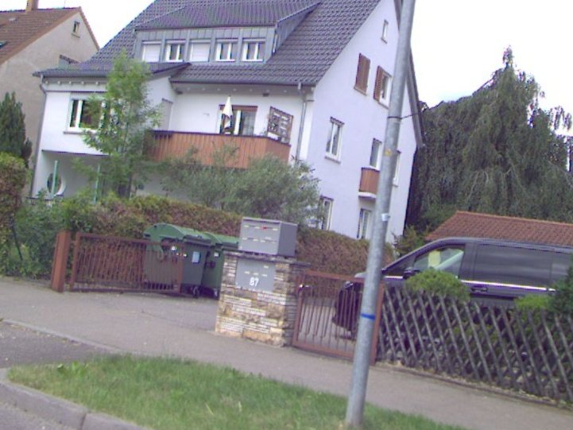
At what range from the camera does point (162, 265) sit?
16.1 m

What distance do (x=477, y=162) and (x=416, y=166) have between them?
3.14 meters

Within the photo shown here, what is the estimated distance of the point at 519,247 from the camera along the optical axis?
98.4 feet

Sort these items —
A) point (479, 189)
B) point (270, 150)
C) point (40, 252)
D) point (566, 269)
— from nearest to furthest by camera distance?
1. point (566, 269)
2. point (40, 252)
3. point (270, 150)
4. point (479, 189)

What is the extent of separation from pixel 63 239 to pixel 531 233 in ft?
75.0

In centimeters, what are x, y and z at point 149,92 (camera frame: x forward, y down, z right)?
(2861, -428, -500)

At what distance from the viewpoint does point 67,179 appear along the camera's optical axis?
31954 millimetres

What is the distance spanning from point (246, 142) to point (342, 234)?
581 cm

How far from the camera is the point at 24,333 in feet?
31.2

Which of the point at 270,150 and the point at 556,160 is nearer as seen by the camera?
the point at 270,150

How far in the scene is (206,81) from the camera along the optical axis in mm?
28577

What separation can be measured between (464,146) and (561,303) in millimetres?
30406

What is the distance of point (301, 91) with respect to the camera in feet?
88.1

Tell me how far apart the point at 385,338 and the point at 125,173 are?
18520 millimetres

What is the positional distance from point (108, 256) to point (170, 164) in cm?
1139

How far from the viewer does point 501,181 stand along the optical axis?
36.1m

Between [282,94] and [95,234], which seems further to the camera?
[282,94]

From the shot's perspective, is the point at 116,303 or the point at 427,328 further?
the point at 116,303

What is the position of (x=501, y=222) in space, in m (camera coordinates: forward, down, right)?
(33.12, 0.31, 8.99)

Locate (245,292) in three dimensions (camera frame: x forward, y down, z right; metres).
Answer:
(10.59, 1.01, -0.57)

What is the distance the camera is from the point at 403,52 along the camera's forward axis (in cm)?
609

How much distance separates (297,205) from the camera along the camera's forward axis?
22.9 meters

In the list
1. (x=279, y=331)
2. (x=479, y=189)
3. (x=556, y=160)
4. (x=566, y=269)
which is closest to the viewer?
(x=566, y=269)
